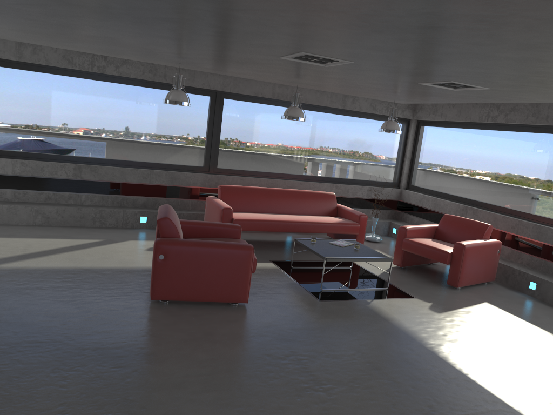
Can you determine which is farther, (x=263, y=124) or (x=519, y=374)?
(x=263, y=124)

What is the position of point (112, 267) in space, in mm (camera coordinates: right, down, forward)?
(-2026, 742, 5899)

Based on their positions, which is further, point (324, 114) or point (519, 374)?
point (324, 114)

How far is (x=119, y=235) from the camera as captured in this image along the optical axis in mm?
7466

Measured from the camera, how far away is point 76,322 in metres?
4.30

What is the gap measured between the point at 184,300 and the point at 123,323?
2.46ft

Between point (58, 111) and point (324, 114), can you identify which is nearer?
point (58, 111)

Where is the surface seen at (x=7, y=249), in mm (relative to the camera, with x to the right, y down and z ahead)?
(-3421, 540, 6097)

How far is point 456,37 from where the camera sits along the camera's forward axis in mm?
3130

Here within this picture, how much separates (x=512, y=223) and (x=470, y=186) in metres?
1.30

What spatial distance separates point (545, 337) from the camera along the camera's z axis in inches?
210

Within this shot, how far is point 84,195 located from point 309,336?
5.05m

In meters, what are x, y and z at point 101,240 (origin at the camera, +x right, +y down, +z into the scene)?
(-2.57, 0.49, 7.05)

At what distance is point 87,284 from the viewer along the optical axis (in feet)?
17.2

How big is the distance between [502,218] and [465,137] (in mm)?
1849

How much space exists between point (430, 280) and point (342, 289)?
1698 millimetres

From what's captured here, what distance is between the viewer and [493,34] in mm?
2954

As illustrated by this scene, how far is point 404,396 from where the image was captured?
12.2ft

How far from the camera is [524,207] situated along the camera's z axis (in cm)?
772

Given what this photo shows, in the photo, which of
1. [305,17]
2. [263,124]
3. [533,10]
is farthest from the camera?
[263,124]

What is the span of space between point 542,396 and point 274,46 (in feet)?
12.4

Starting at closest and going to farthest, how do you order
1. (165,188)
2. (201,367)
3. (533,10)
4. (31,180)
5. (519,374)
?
(533,10), (201,367), (519,374), (31,180), (165,188)

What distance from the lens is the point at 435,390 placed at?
386 cm
